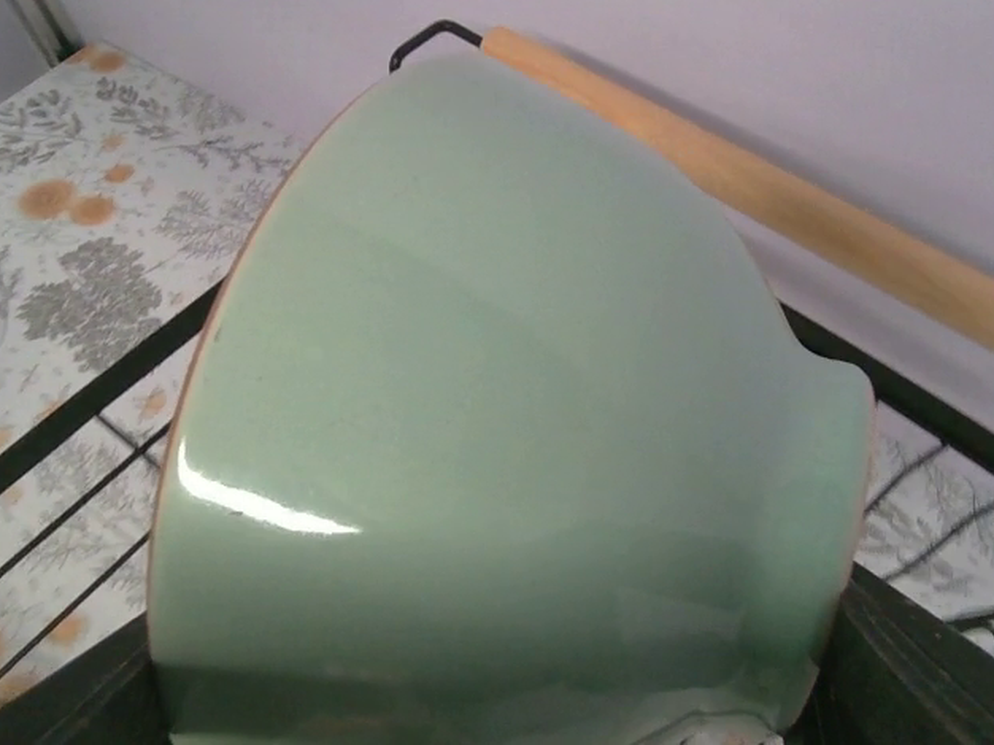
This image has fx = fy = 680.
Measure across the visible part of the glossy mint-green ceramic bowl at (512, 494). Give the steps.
Physical size ≈ 8.5 cm
Edge pixels: (184, 398), (870, 398)
Apparent size = 870 - 184 = 686 px
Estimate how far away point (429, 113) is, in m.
0.086
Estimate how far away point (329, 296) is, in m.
0.075
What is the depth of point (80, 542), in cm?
37.6
